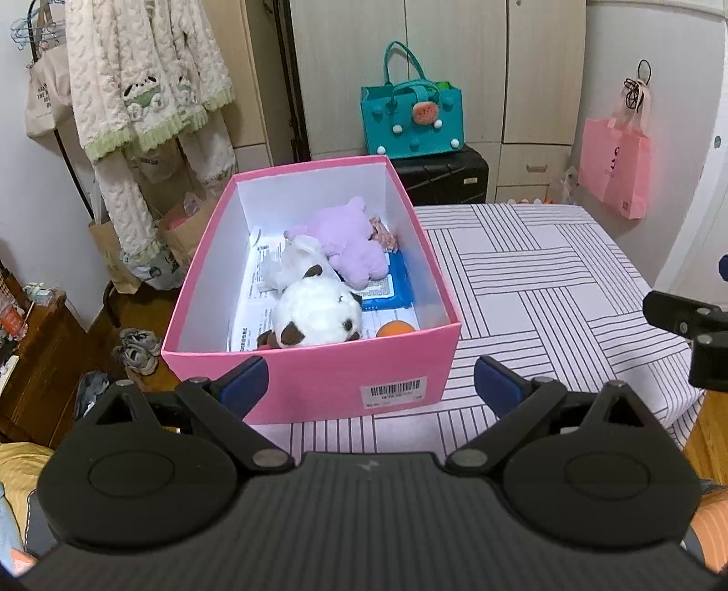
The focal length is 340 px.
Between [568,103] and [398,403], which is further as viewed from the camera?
[568,103]

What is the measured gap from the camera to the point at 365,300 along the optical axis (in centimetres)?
35.9

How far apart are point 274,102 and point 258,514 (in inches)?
53.62

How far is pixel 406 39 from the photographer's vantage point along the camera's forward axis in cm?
87.2

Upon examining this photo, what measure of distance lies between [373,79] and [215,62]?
1.692 ft

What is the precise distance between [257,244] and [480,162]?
785mm

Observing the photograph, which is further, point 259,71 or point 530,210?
point 259,71

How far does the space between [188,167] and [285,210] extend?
3.396 feet

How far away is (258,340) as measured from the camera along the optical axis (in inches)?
12.44

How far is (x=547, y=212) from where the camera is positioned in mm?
506

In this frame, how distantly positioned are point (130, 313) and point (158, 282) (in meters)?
0.383

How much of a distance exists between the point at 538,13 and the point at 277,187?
113.2 centimetres

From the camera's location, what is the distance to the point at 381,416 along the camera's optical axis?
27.7cm

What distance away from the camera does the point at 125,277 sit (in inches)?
45.21

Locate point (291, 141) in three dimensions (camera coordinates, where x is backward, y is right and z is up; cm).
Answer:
(-132.6, -32.0, 58.8)

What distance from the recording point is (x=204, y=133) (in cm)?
101.5

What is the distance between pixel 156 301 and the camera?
136.4 cm

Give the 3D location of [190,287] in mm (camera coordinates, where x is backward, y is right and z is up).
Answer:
(-260, -149, -6)

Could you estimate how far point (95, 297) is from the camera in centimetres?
114.8

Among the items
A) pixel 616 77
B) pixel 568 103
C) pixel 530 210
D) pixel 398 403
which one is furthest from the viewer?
pixel 568 103

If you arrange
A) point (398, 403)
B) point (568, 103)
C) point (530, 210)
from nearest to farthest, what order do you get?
point (398, 403), point (530, 210), point (568, 103)

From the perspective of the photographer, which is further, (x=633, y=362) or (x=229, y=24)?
(x=229, y=24)

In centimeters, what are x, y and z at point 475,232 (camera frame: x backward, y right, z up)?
(-47.0, 15.6, 6.9)
